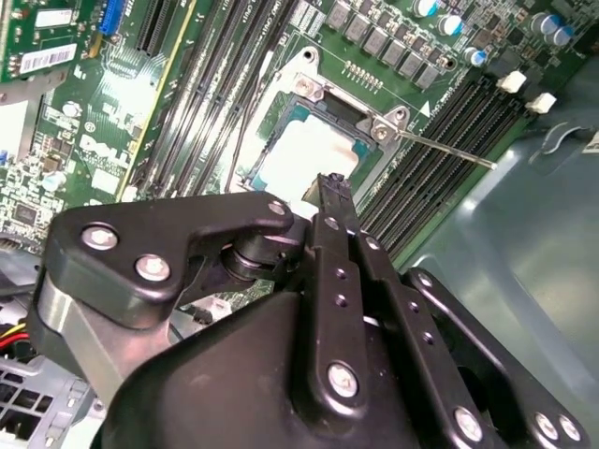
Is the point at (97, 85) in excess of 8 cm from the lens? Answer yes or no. yes
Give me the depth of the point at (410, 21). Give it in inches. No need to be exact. The point at (410, 21) sits about 7 in away.
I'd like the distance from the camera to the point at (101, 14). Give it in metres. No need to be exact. Depth: 0.16 m.
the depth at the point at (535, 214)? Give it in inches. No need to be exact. I'd say 7 in.
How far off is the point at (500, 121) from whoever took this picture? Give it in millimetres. The camera is 192 mm from the point at (500, 121).
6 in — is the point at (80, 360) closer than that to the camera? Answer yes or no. yes
